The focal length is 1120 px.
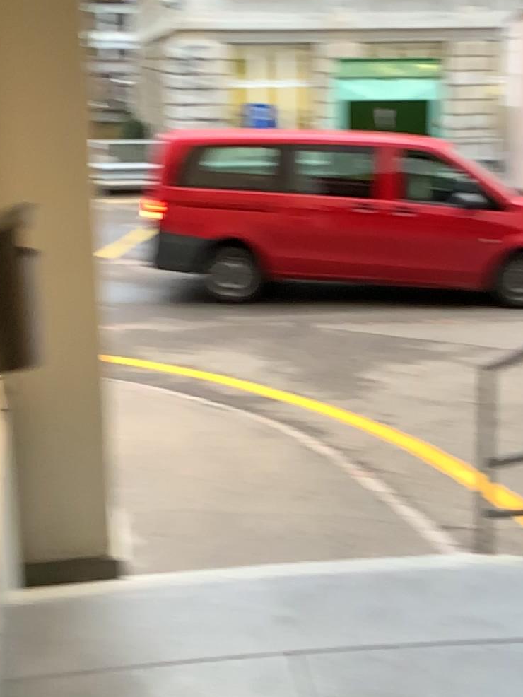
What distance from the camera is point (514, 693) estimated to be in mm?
2600

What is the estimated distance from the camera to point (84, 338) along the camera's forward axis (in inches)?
194

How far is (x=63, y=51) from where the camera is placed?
4.58m

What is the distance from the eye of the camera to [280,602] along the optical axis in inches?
122

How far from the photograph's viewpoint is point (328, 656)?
2.80 m

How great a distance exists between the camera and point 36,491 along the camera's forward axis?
491 centimetres

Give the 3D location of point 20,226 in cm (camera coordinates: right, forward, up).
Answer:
(-99, 468, 50)

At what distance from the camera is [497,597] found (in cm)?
308

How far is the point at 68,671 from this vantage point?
2.77 meters

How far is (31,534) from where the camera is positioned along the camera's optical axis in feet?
16.4
